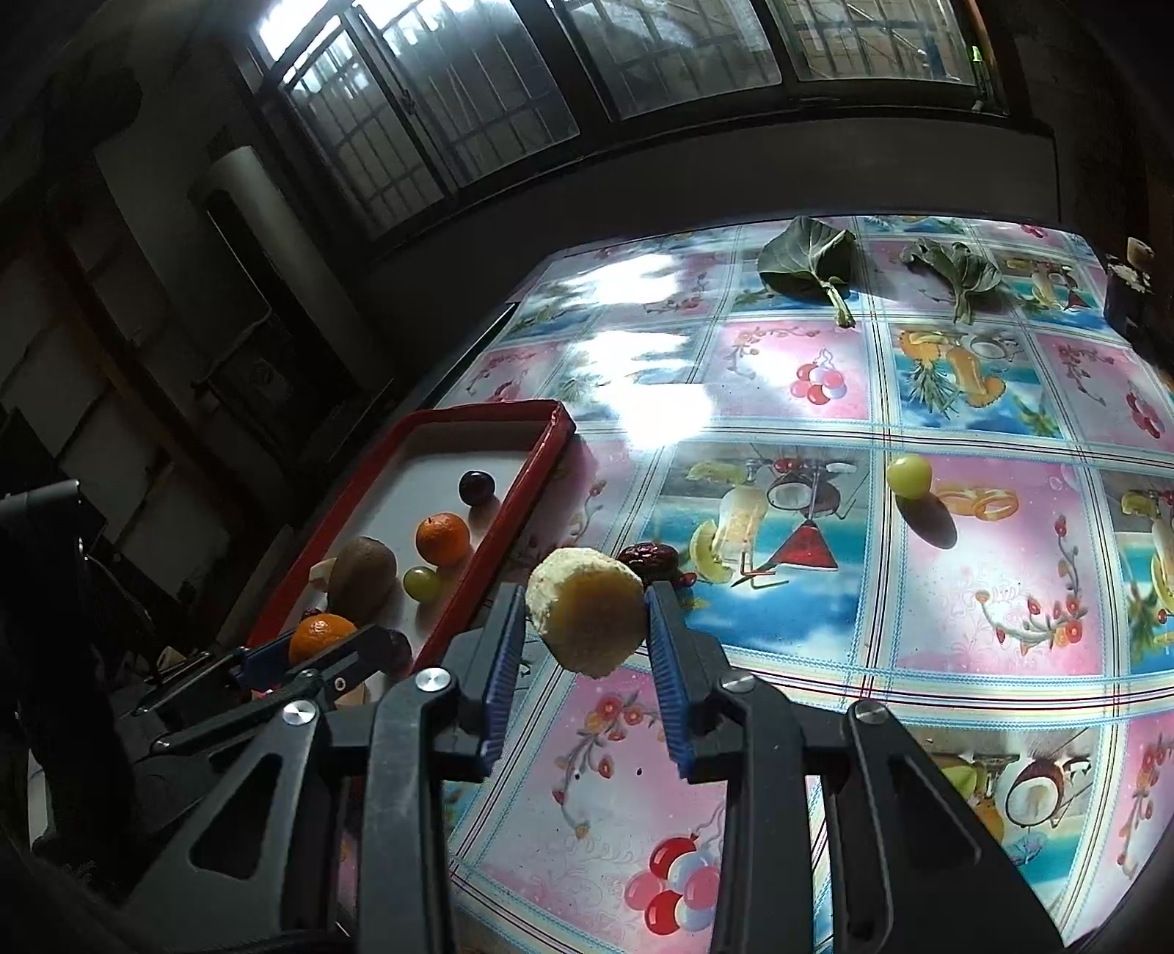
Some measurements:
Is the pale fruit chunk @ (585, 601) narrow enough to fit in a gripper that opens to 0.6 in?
no
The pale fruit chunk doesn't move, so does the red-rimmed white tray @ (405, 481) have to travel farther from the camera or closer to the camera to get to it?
closer
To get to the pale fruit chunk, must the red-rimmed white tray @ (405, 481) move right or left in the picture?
right
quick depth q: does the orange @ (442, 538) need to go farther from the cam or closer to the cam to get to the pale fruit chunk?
closer
